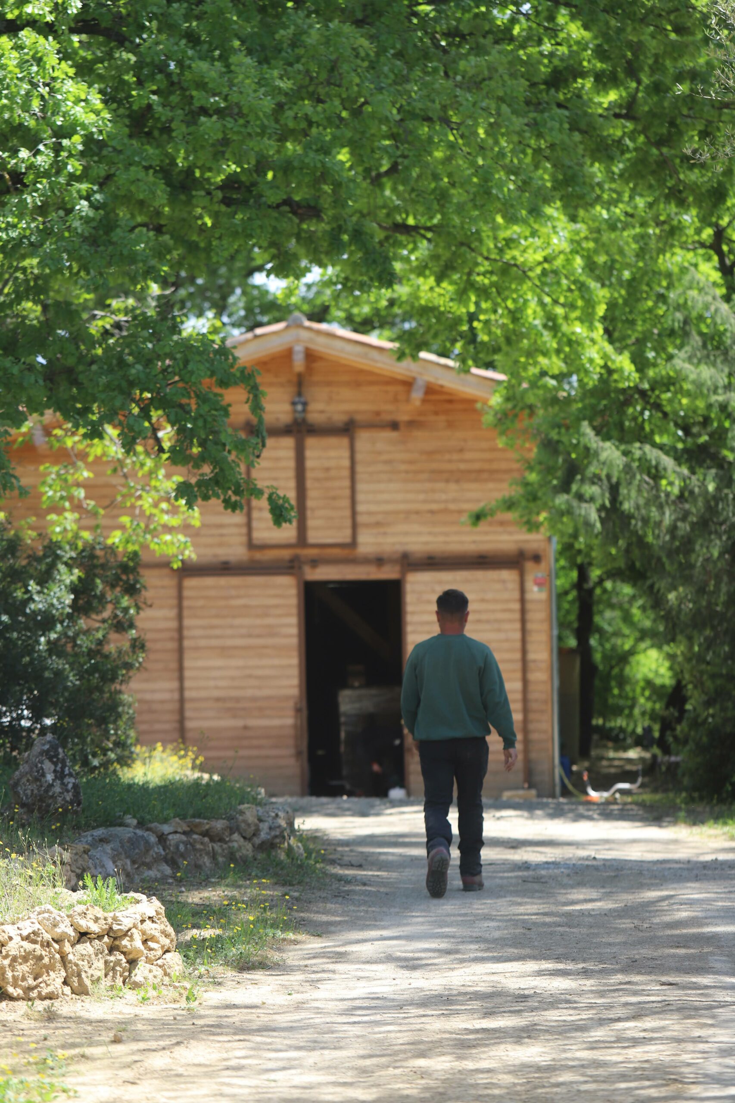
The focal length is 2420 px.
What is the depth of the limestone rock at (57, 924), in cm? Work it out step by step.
Endpoints: (40, 906), (74, 944)
Real size ≈ 23.2 cm
Size in pixels = √((74 − 40)² + (944 − 906)²) = 51 px
Depth = focal length × real size / size in pixels = 2420 × 23.2 / 51 = 1100.9 cm
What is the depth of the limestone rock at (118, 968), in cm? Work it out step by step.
Endpoints: (116, 950), (116, 985)
Real size ≈ 16.1 cm
Size in pixels = 985 − 950 = 35 px
Depth = focal length × real size / size in pixels = 2420 × 16.1 / 35 = 1113.2 cm
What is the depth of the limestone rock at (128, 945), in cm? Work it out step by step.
Endpoints: (111, 950), (139, 933)
Real size ≈ 15.5 cm
Size in pixels = √((139 − 111)² + (950 − 933)²) = 33 px
Depth = focal length × real size / size in pixels = 2420 × 15.5 / 33 = 1136.7 cm
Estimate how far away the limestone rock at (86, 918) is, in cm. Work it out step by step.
Endpoints: (68, 920), (110, 920)
Real size ≈ 19.5 cm
Size in pixels = 110 − 68 = 42 px
Depth = focal length × real size / size in pixels = 2420 × 19.5 / 42 = 1123.6 cm
